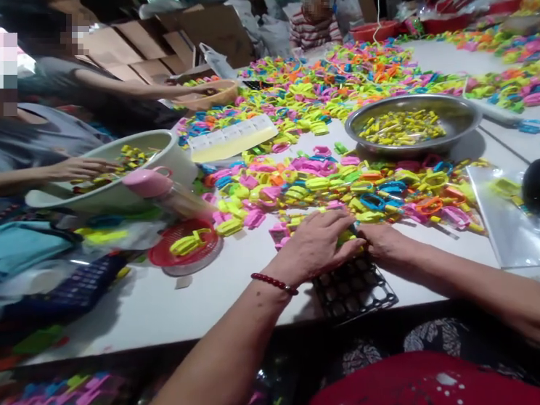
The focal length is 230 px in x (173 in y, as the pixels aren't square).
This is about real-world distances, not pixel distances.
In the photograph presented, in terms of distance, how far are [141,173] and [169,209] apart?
0.131m

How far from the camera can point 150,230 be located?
670 mm

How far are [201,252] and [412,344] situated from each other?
0.488m

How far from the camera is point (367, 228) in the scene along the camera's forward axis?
1.248 ft

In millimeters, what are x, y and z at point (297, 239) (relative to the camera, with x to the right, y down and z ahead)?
(39, 68, 326)

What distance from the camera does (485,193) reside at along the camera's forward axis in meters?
0.342

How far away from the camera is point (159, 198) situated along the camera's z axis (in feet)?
1.930

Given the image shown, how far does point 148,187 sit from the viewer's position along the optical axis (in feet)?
1.830

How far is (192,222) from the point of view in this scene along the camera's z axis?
677 mm

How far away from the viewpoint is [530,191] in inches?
11.00

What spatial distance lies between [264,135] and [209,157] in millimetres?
219

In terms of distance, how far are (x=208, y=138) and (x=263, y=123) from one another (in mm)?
216

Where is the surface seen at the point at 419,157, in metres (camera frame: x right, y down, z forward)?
(0.360, -0.148, 0.476)

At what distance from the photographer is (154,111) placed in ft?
5.160

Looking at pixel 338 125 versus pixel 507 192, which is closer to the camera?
pixel 507 192

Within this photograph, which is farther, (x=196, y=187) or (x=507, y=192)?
(x=196, y=187)

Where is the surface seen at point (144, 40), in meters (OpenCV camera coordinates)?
(-1.689, -3.090, 3.903)

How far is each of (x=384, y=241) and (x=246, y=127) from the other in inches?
30.02

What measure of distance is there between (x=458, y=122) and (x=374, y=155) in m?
0.286

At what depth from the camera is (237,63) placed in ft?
8.942
